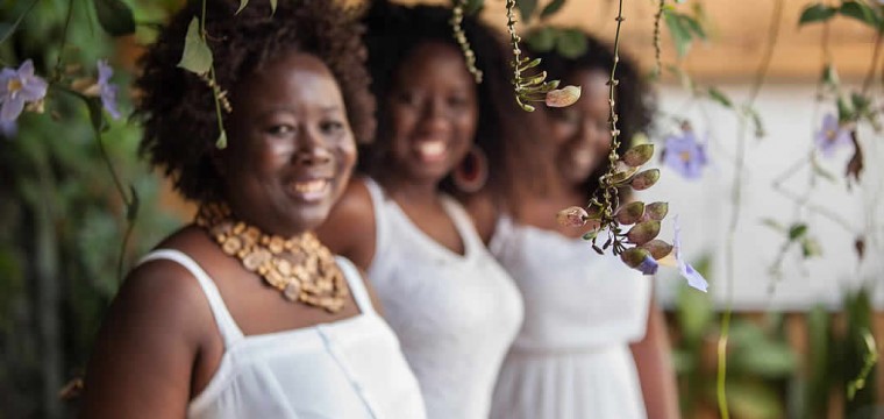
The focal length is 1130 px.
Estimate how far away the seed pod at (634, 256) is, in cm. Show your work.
Edges: (641, 248), (625, 264)
Physical size ≈ 1.6 cm
Size in pixels = sqrt((641 - 625)^2 + (264 - 248)^2) = 23 px
Distance from the camera = focal length * physical size / size in pixels = 1130 * 1.6 / 23 = 78.6 cm
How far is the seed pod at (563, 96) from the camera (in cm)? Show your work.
Edges: (544, 102), (581, 91)
Physical size ≈ 2.9 cm
Size in pixels = sqrt((581 - 544)^2 + (102 - 91)^2) = 39 px
Distance from the camera = focal length * physical size / size in pixels = 1130 * 2.9 / 39 = 84.0 cm
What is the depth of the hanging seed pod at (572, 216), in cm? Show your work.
Edges: (557, 216), (588, 216)
Physical size ≈ 2.3 cm
Size in pixels = 588 - 557 = 31 px
Distance from the camera = focal length * physical size / size in pixels = 1130 * 2.3 / 31 = 83.8 cm
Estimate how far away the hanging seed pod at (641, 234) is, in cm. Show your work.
Edges: (627, 240), (660, 223)
Physical size ≈ 2.7 cm
Size in pixels = sqrt((660 - 627)^2 + (240 - 223)^2) = 37 px
Distance from the camera = focal length * physical size / size in pixels = 1130 * 2.7 / 37 = 82.5 cm
